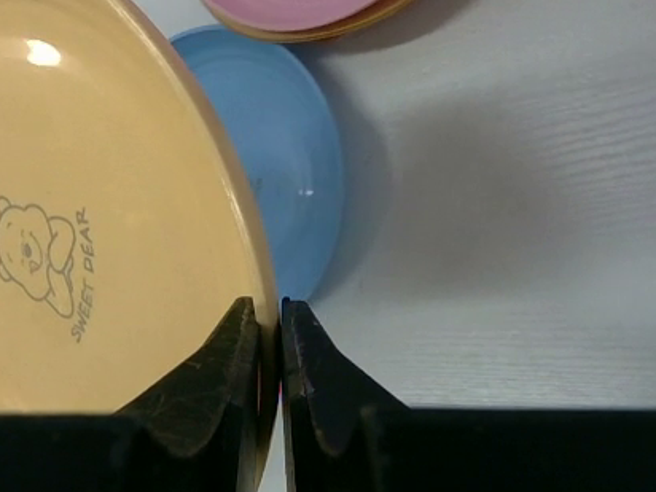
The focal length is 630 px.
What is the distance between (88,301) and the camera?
0.587 feet

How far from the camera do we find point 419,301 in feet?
1.110

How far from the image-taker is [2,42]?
0.163 meters

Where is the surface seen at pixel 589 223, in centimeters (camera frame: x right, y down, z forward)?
(11.9, -1.0, 29.7)

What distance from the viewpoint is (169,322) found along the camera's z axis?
16.6cm

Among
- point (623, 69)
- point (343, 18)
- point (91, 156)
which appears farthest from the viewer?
point (343, 18)

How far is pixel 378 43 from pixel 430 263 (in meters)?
0.123

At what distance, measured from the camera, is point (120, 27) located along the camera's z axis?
0.137 meters

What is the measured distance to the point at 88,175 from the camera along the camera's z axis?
16.5 centimetres

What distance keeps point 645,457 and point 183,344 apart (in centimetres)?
14.3

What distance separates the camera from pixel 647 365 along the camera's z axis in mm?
289

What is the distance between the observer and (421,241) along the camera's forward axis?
1.103 feet

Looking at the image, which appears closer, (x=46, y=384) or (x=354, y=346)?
(x=46, y=384)

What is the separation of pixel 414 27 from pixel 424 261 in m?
0.124

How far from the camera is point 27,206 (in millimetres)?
179

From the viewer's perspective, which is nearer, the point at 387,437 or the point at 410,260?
the point at 387,437

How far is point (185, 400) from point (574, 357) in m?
0.258

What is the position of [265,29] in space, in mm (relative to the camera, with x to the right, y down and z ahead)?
(-34, -116, 329)

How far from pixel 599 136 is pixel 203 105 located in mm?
225

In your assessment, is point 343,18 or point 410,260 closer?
point 343,18

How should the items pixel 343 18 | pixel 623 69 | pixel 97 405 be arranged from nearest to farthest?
pixel 97 405, pixel 623 69, pixel 343 18

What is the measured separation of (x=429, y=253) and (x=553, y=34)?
12.2cm

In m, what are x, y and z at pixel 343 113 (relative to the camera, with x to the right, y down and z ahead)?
(0.008, -0.075, 0.355)
